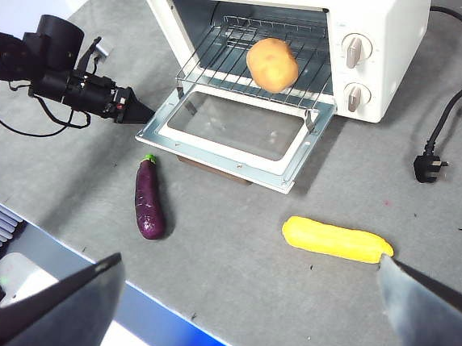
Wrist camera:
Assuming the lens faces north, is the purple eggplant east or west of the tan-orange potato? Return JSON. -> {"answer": "west"}
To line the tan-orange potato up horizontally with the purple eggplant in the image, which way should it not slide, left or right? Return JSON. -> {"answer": "right"}
